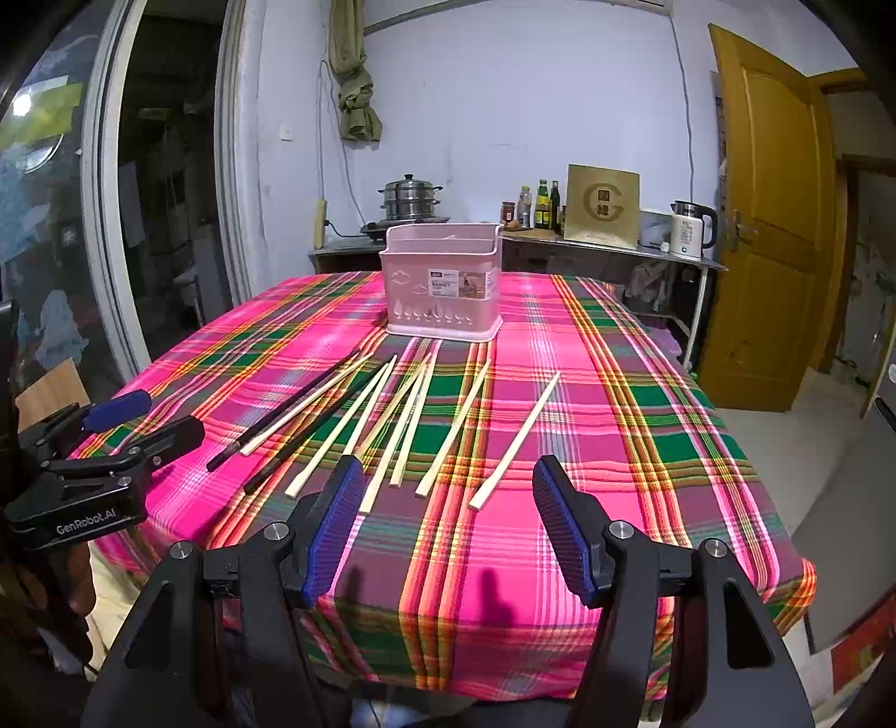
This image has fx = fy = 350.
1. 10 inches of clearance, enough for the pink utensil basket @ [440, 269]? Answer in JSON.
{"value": true}
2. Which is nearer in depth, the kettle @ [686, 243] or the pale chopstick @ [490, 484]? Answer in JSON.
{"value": "pale chopstick"}
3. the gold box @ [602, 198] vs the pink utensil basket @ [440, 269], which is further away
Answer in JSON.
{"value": "gold box"}
